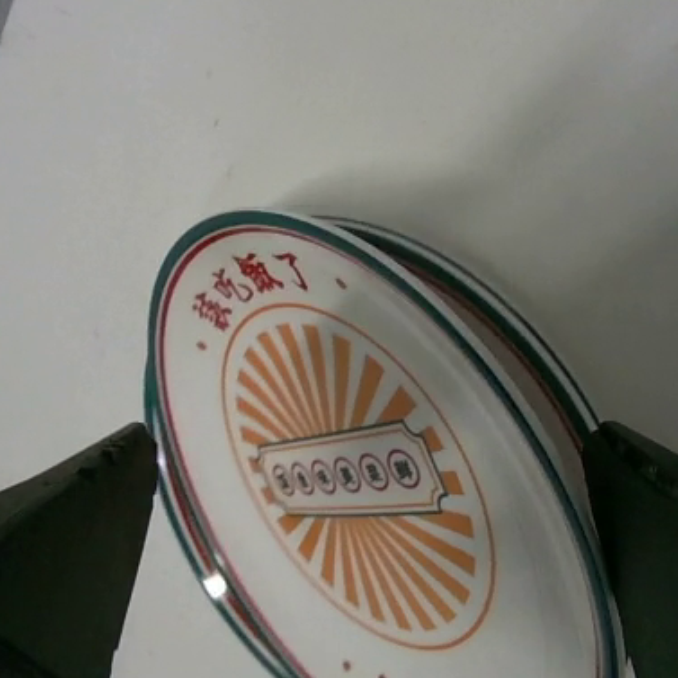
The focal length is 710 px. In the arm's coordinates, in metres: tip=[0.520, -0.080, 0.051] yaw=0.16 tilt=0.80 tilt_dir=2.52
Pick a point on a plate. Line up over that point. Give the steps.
Plate: pixel (365, 482)
Where the gripper would land: (453, 384)
Offset right in the image ≈ -0.033 m
Offset up in the image ≈ -0.042 m
Image right, in the arm's axes = (cos(yaw), sin(yaw)) = (cos(0.16), sin(0.16)) = (0.987, 0.159)
Image up, in the arm's axes = (-sin(yaw), cos(yaw)) = (-0.159, 0.987)
Move = offset right × image right + offset up × image up = -0.033 × (0.987, 0.159) + (-0.042) × (-0.159, 0.987) = (-0.026, -0.047) m
New position = tip + move = (0.520, -0.080) + (-0.026, -0.047) = (0.494, -0.127) m
Length of the move = √((-0.026)² + (-0.047)²) = 0.054 m
Lined up before the move (within 0.02 m)? 0.054 ≥ 0.02, so no
